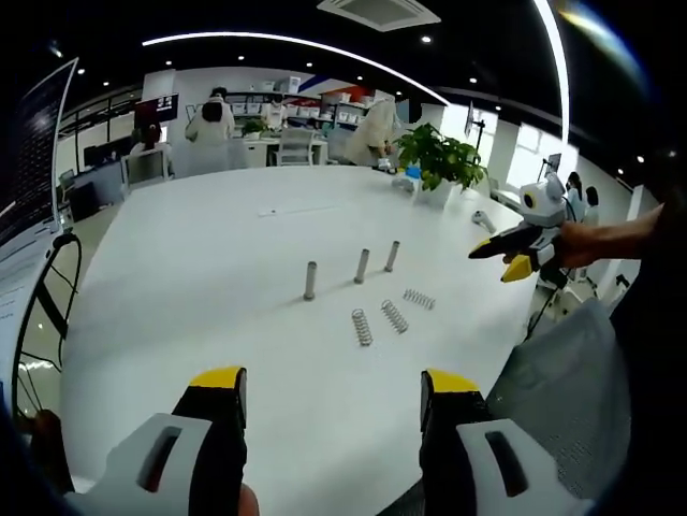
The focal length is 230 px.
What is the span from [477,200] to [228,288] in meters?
1.56

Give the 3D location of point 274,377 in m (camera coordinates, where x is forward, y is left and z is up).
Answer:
(0.213, 0.067, -0.116)

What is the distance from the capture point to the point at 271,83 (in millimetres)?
3863

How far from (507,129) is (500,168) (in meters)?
1.06

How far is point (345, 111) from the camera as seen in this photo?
179.44 inches

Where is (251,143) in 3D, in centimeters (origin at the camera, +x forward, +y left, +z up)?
(246.6, 110.9, 160.0)

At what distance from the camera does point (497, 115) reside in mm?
3535

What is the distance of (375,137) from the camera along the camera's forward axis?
5.165 ft

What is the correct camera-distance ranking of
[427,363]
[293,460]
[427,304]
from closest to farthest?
[293,460], [427,363], [427,304]

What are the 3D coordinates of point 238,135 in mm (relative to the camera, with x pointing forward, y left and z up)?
(3465, 1861, 2478)

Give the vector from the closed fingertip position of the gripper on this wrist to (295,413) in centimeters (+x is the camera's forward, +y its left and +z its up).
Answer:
(6.9, 4.4, -8.2)

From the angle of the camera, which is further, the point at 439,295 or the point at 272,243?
the point at 272,243

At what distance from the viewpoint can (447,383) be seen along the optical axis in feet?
0.29

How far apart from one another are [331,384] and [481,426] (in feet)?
0.61

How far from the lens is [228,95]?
3.60 meters

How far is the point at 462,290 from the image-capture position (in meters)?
0.39

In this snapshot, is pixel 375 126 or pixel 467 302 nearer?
pixel 467 302

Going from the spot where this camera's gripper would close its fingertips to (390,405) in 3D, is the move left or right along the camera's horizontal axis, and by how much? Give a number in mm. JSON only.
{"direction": "right", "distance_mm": 51}

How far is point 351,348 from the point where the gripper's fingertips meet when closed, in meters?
0.15

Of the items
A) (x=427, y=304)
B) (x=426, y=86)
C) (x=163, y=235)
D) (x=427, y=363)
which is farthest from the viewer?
(x=426, y=86)

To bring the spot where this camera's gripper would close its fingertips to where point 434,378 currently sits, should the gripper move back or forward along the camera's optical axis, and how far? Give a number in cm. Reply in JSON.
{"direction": "back", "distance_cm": 2.1}

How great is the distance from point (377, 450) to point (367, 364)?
10.3cm

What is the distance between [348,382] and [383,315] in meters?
0.12

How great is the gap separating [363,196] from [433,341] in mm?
625

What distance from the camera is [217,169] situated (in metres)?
1.01

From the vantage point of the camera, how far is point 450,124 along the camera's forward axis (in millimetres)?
4522
